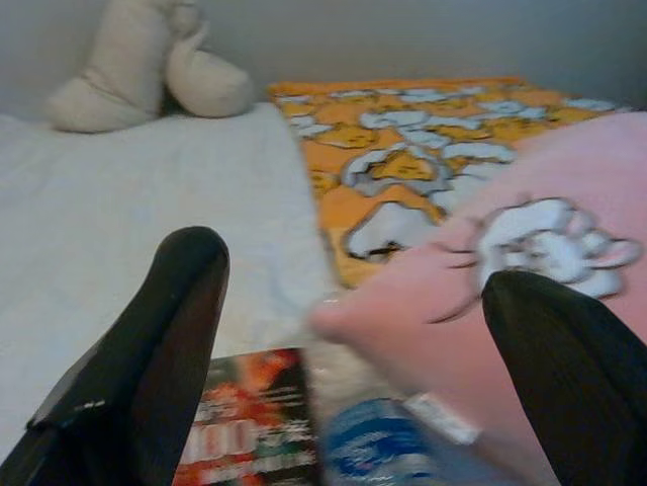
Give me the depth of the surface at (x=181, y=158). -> Roughly 788 mm.
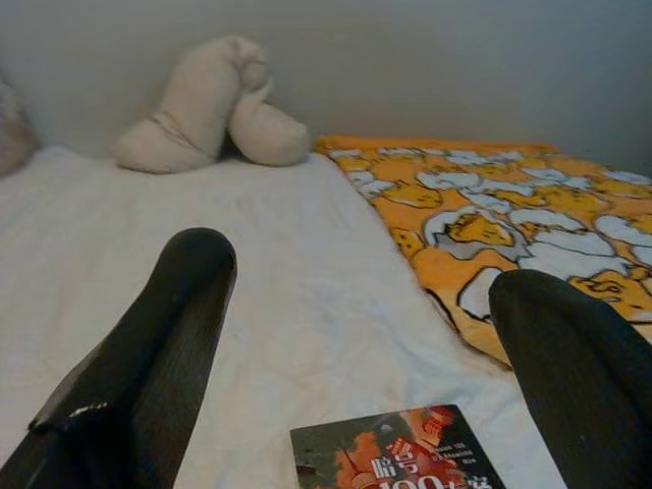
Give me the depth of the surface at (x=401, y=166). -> Roughly 1088 mm.
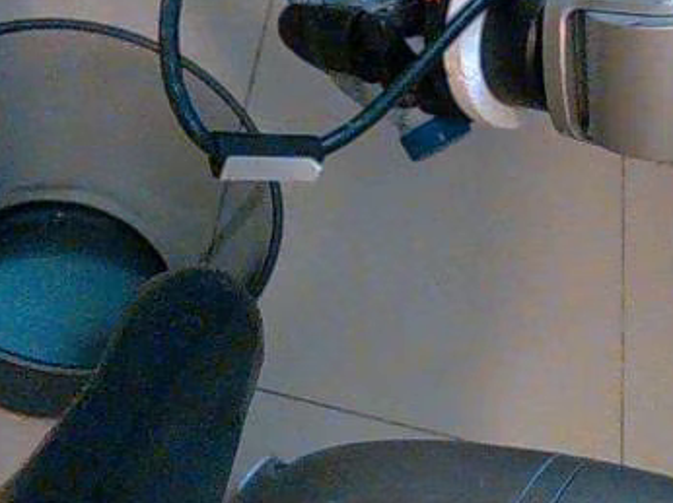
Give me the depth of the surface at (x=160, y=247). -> Roughly 773 mm.
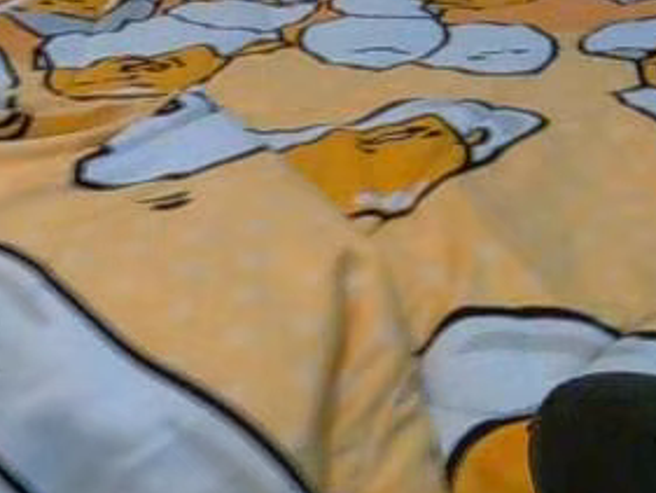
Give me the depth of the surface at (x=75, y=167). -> Roughly 491 mm.
